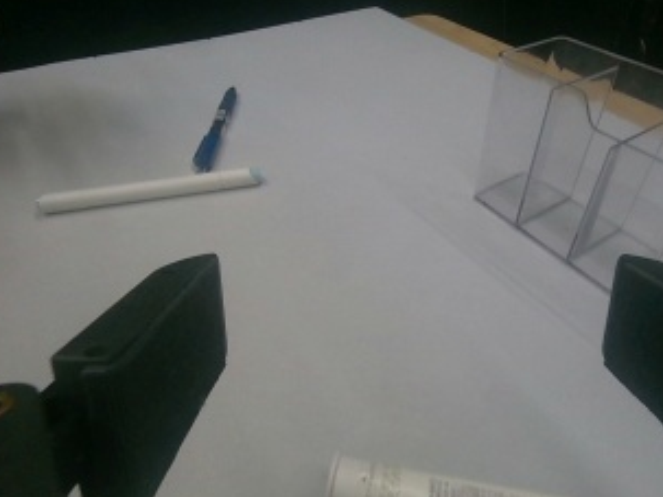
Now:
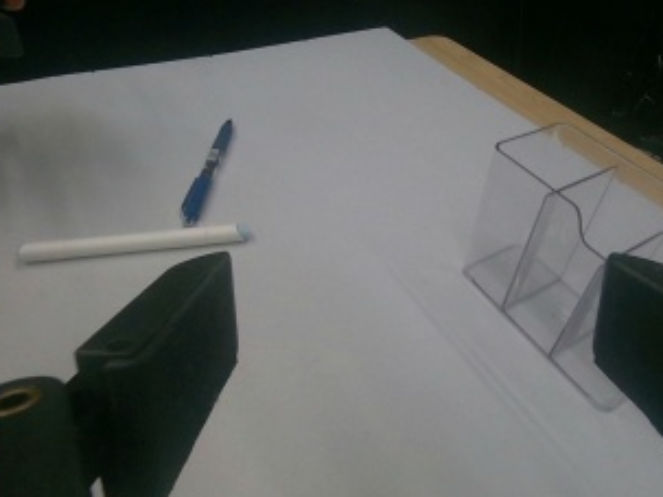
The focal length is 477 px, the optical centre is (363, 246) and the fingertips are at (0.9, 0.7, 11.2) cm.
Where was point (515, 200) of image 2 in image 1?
[519, 116]
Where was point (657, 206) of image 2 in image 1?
[659, 109]
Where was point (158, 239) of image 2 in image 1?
[174, 185]
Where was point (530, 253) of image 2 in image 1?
[537, 172]
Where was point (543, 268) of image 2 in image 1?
[552, 190]
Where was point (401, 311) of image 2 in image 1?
[417, 234]
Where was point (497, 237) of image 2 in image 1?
[503, 169]
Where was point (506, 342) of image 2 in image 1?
[523, 255]
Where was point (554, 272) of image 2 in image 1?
[563, 193]
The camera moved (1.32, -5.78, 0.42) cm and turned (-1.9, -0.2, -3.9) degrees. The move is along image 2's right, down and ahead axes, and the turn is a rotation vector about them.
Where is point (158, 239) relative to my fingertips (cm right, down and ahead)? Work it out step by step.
Match in image 1: (174, 185)
Lens distortion: small
With the camera's turn undone = (174, 185) rotated by (1.9, 0.2, 3.9) degrees = (180, 156)
Parallax in y = 156 - 239 = -83 px
Pixels from centre = 156 - 246 = -90 px
Depth = (focal length × move down - pixels from centre × move ahead) / parallax = (477 × (-5.78) - (-90) × 0.42) / (-83) = (-2757.06 - (-37.8)) / (-83) = -2719.26 / (-83) = 32.8 cm
Right of the camera = (x - centre x) × depth / focal length = (158 - 363) × 32.8 / 477 = -14.1 cm
Down from the camera = (y - centre y) × depth / focal length = (239 - 246) × 32.8 / 477 = -0.5 cm
From the fingertips = (right, down, depth) - fingertips = (-14.1, -0.5, 32.8) - (0.9, 0.7, 11.2) = (-15.0, -1.2, 21.6) cm
Would the fingertips close on that exact spot? no
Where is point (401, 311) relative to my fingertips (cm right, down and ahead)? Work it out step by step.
Match in image 1: (417, 234)
Lens distortion: small
With the camera's turn undone = (417, 234) rotated by (1.9, 0.2, 3.9) degrees = (420, 222)
Parallax in y = 222 - 311 = -89 px
Pixels from centre = 222 - 246 = -24 px
Depth = (focal length × move down - pixels from centre × move ahead) / parallax = (477 × (-5.78) - (-24) × 0.42) / (-89) = (-2757.06 - (-10.08)) / (-89) = -2746.98 / (-89) = 30.9 cm
Right of the camera = (x - centre x) × depth / focal length = (401 - 363) × 30.9 / 477 = 2.5 cm
Down from the camera = (y - centre y) × depth / focal length = (311 - 246) × 30.9 / 477 = 4.2 cm
From the fingertips = (right, down, depth) - fingertips = (2.5, 4.2, 30.9) - (0.9, 0.7, 11.2) = (1.6, 3.5, 19.7) cm
Would the fingertips close on that exact spot? no
